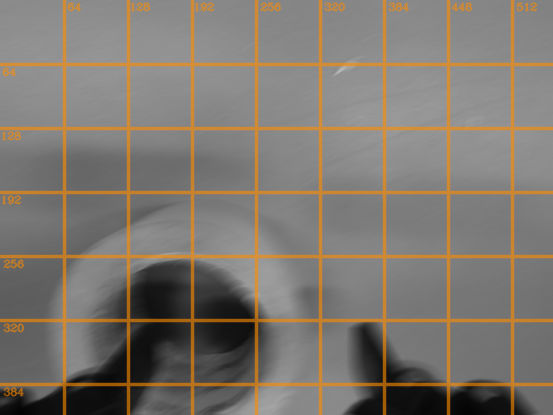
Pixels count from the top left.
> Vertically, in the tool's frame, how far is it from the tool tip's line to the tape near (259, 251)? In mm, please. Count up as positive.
46
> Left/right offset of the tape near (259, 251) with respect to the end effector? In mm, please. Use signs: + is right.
3
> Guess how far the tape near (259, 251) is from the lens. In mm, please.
133
